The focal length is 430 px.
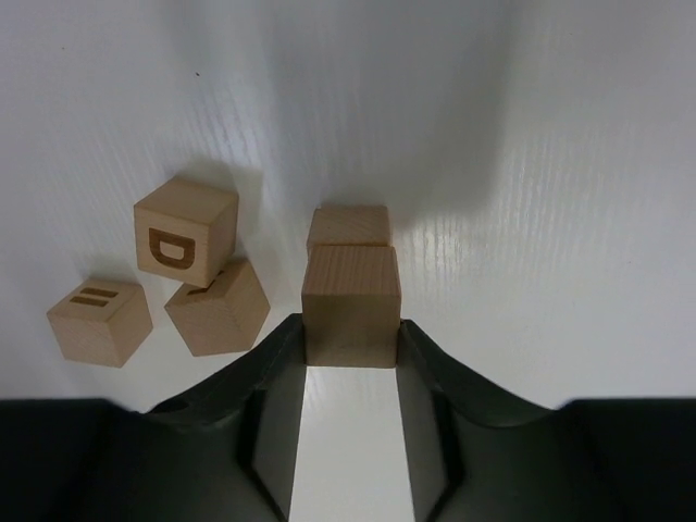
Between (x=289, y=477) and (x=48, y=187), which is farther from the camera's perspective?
(x=48, y=187)

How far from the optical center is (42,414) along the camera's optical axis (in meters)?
0.033

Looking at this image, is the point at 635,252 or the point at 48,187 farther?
the point at 48,187

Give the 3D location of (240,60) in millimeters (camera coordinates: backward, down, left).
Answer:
(-150, -73, 41)

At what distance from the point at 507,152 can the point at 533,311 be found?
0.244 ft

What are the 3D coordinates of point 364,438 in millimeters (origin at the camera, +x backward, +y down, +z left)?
(-253, 102, -5)

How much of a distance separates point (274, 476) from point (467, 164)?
122 millimetres

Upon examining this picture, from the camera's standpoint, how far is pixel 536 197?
16.2 centimetres

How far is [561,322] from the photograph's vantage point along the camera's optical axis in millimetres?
190

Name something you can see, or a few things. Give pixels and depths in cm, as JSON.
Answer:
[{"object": "plain cube", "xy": [349, 305], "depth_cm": 12.9}]

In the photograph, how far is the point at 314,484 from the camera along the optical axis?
287mm

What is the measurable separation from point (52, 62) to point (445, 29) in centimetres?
14.5

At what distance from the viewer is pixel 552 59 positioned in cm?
13.7

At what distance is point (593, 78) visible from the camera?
138 millimetres

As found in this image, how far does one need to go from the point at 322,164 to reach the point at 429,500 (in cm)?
12.3

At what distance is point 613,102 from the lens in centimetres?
14.1

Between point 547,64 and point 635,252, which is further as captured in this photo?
point 635,252

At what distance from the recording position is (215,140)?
167 millimetres
